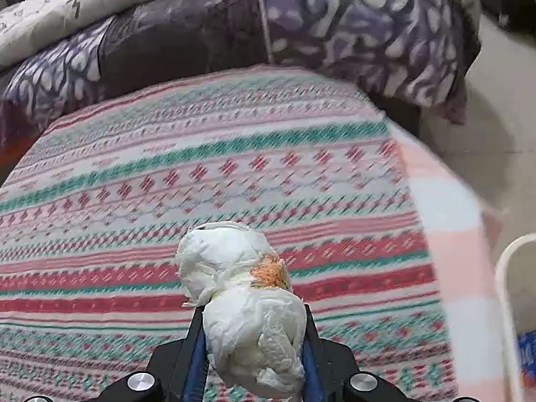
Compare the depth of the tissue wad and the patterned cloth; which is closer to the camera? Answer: The tissue wad
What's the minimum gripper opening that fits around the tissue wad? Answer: 1.2 inches
